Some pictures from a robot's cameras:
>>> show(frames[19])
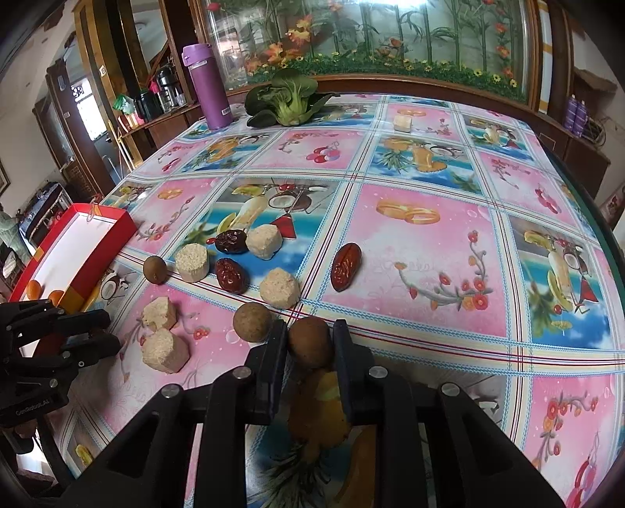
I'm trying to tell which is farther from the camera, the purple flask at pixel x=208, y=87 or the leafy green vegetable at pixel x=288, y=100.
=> the purple flask
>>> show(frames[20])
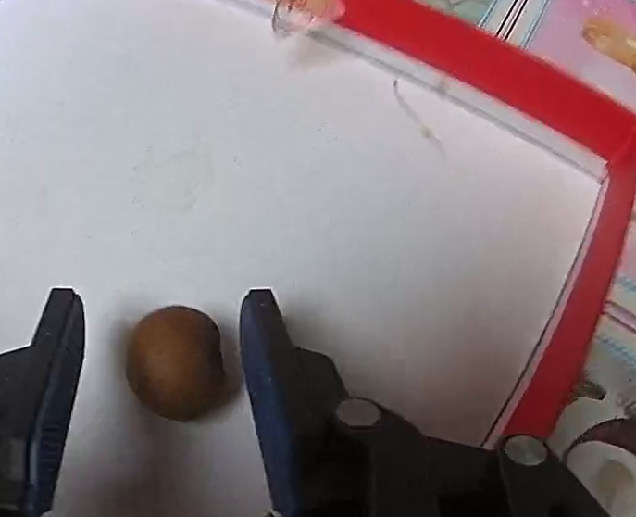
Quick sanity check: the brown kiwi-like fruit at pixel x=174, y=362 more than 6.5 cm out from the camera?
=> yep
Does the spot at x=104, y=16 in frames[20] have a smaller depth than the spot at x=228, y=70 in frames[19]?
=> yep
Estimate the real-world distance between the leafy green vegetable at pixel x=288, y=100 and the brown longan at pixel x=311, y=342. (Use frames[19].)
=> 36.3 cm
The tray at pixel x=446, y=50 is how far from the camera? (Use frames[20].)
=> 16.4 cm
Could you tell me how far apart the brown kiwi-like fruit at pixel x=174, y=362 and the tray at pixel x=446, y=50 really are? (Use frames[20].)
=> 12.0 cm
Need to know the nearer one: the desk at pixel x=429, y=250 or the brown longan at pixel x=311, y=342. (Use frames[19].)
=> the brown longan
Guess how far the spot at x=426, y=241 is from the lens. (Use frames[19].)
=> 15.9 cm
